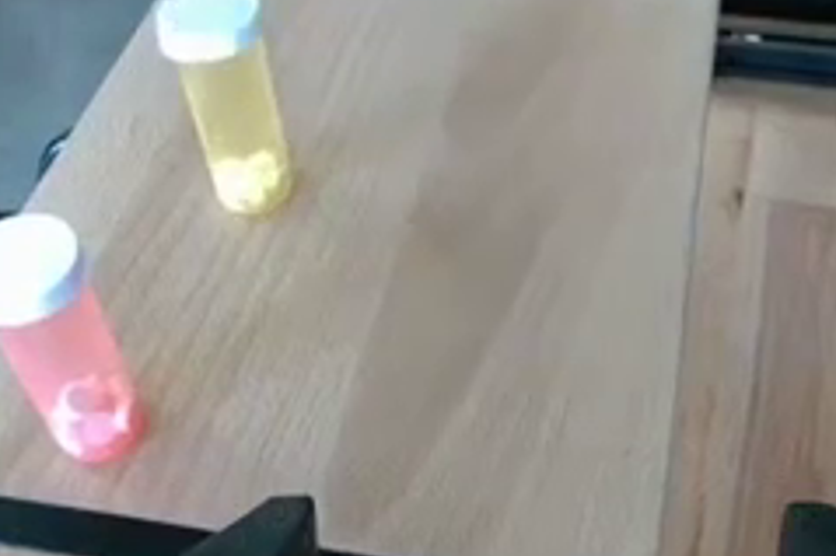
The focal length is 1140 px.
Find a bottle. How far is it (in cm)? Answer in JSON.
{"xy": [225, 89], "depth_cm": 30.1}
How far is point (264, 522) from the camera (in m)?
0.097
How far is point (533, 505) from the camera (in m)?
0.264
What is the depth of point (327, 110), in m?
0.359
